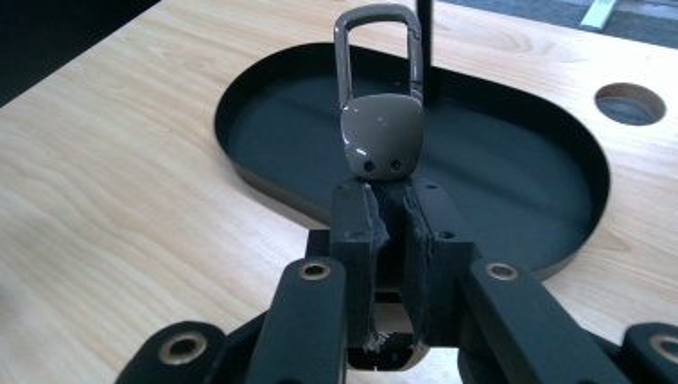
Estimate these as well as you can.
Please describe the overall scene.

A black gripper is positioned above a light wooden tabletop, with a shiny metal clip-like item between its jaws. Behind it lies a dark tray with rounded ends, and a round hole is visible in the tabletop to the right.

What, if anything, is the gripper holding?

The gripper is holding a shiny grey metal object with a clip-like loop, resembling a keychain.

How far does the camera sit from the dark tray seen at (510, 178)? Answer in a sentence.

It's roughly 274 millimetres from the lens.

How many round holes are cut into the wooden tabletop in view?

One hole.

